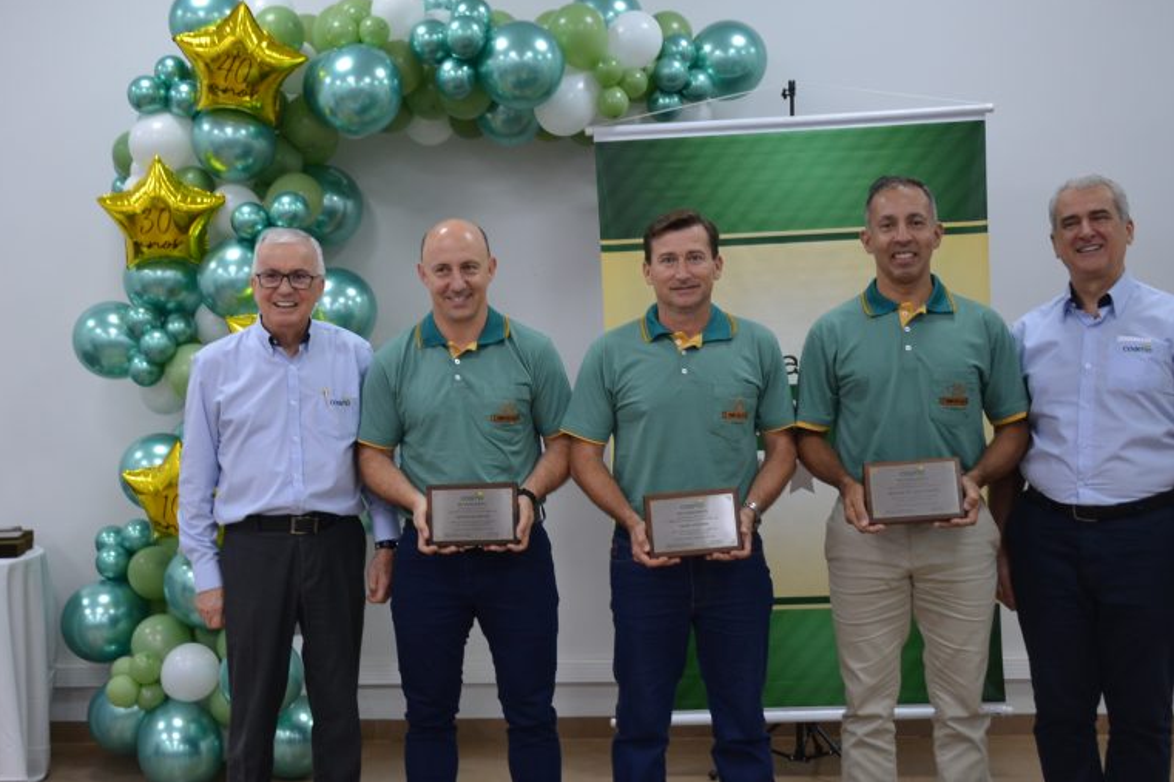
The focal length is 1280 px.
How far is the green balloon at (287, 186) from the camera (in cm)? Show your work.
Edge pixels: (263, 198), (323, 198)
True size ≈ 20.8 cm
Size in pixels = 323 - 263 = 60 px
Depth = focal length · true size / size in pixels = 1280 · 20.8 / 60 = 443.7 cm
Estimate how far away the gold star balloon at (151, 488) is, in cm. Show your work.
Edge pixels: (178, 440), (174, 536)
True size ≈ 32.1 cm
Size in pixels = √((178 - 174)² + (536 - 440)²) = 96 px
Depth = focal length · true size / size in pixels = 1280 · 32.1 / 96 = 428.0 cm
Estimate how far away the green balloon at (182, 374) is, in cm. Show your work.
Edge pixels: (197, 343), (178, 398)
True size ≈ 19.9 cm
Size in pixels = √((197 - 178)² + (398 - 343)²) = 58 px
Depth = focal length · true size / size in pixels = 1280 · 19.9 / 58 = 439.2 cm
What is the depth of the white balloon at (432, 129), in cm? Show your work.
Edge pixels: (405, 129), (453, 133)
True size ≈ 17.6 cm
Size in pixels = √((453 - 405)² + (133 - 129)²) = 48 px
Depth = focal length · true size / size in pixels = 1280 · 17.6 / 48 = 469.3 cm
